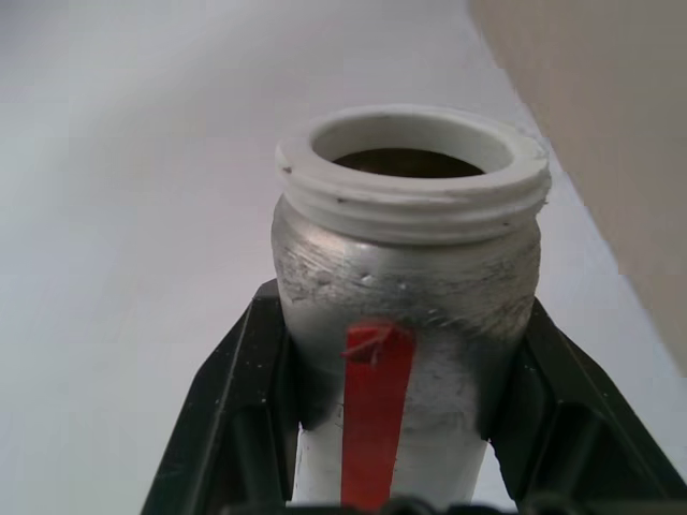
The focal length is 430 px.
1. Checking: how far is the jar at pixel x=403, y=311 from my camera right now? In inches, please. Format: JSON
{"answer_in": 2.2}
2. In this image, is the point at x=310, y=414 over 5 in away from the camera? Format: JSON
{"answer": false}
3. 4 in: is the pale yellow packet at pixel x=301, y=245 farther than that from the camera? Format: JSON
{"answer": null}
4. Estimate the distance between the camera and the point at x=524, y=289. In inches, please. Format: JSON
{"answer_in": 2.5}
